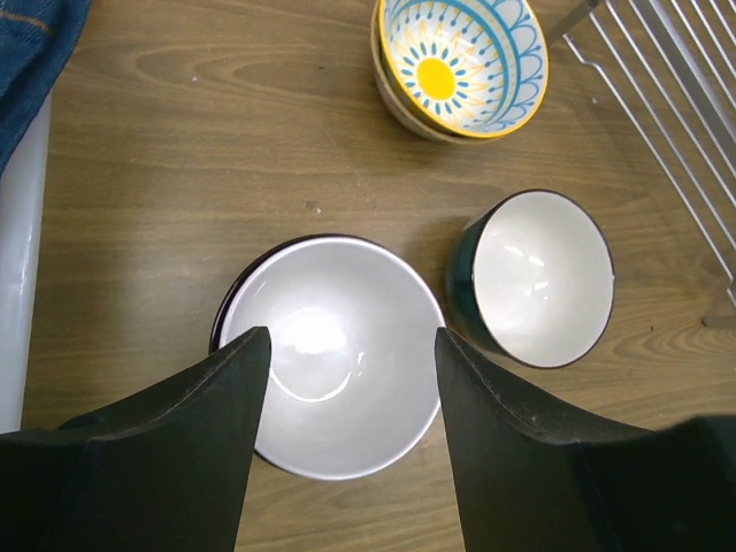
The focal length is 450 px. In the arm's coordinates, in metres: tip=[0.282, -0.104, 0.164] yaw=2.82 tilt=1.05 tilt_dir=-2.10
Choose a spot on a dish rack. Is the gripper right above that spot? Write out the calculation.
Dish rack: pixel (671, 48)
Going straight down, the gripper lands at: (288, 341)
Gap right in the image ≈ 0.238 m
Gap up in the image ≈ 0.194 m
Image right, in the arm's axes = (cos(yaw), sin(yaw)) = (cos(2.82), sin(2.82)) = (-0.949, 0.316)
Image up, in the arm's axes = (-sin(yaw), cos(yaw)) = (-0.316, -0.949)
Move = gap right × image right + gap up × image up = 0.238 × (-0.949, 0.316) + 0.194 × (-0.316, -0.949) = (-0.287, -0.109) m
New position = tip + move = (0.282, -0.104) + (-0.287, -0.109) = (-0.005, -0.213) m
Length of the move = √((-0.287)² + (-0.109)²) = 0.307 m
Lined up (within 0.02 m)? 0.307 ≥ 0.02, so no
